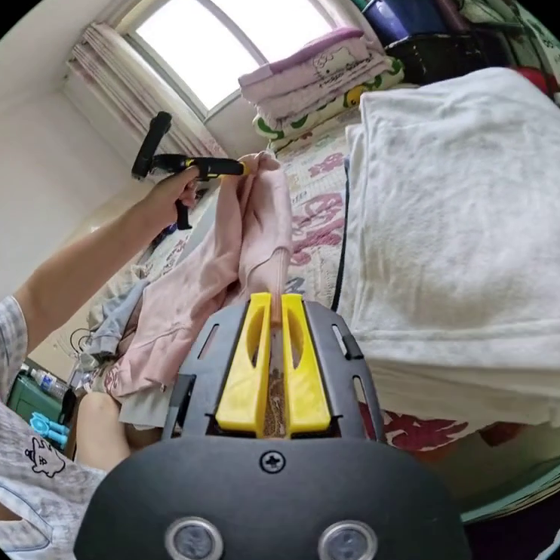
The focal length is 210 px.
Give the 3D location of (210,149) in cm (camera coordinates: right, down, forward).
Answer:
(-75.3, -147.0, 208.9)

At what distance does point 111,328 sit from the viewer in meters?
0.82

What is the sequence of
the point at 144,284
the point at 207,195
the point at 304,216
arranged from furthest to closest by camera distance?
1. the point at 207,195
2. the point at 144,284
3. the point at 304,216

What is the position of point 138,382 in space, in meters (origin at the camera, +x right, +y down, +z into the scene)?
(-0.414, 0.291, 0.492)

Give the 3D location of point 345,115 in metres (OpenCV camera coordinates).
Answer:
(0.464, -1.170, 1.230)

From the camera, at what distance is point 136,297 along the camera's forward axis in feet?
3.26

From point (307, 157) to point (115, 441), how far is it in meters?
1.49

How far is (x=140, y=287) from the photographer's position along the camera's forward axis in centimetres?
103.8

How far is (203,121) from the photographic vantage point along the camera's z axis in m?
1.94

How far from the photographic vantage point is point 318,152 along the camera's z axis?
3.184 ft

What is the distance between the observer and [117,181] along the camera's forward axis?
2.08m

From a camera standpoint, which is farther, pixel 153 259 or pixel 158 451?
pixel 153 259

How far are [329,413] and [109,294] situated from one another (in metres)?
1.74

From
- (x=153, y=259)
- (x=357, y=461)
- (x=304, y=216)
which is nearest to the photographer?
(x=357, y=461)

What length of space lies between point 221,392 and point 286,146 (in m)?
1.77

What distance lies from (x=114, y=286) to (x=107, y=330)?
67.8 cm

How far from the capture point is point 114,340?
79.7 cm

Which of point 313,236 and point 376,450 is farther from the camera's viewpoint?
point 313,236

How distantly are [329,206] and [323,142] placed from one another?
734 millimetres

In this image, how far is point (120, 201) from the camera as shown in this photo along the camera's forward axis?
2.03m

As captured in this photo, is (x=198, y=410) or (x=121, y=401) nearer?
(x=198, y=410)

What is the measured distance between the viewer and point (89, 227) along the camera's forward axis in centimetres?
162.8

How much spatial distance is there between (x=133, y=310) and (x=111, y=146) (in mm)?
2780
